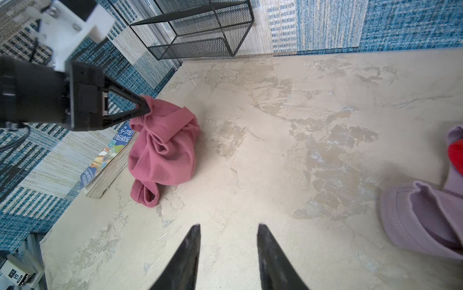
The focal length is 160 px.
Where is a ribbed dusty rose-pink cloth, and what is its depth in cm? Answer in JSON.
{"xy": [161, 155], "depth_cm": 28.9}
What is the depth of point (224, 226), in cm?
26.8
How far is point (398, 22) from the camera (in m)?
0.300
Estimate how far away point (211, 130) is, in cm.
39.5
